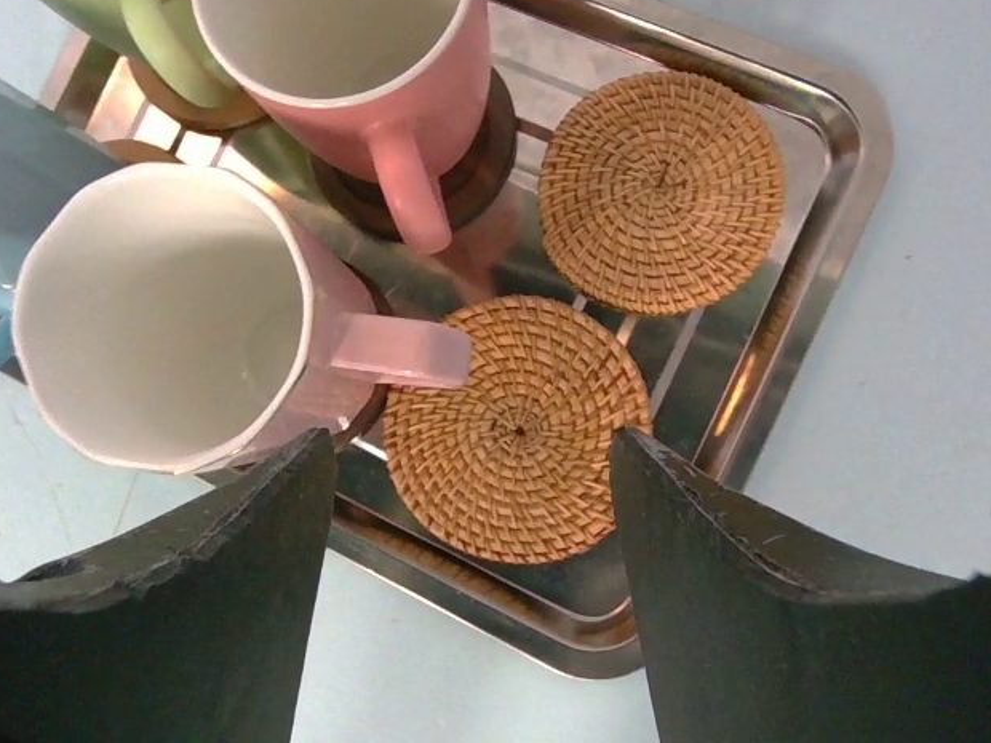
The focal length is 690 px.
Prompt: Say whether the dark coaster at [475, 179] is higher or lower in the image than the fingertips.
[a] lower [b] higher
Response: [b] higher

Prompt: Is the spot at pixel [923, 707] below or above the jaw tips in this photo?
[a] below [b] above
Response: [a] below

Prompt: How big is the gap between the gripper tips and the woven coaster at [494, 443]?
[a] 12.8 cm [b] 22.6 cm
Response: [a] 12.8 cm

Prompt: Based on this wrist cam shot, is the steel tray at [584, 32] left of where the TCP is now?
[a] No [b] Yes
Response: [a] No

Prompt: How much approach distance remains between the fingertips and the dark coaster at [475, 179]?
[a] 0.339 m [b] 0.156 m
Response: [b] 0.156 m

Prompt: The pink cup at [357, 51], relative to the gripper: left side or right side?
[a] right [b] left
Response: [b] left

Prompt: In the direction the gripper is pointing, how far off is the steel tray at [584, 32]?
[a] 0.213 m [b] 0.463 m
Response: [a] 0.213 m

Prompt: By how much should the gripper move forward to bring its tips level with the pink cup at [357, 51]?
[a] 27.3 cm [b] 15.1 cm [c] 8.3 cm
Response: [b] 15.1 cm

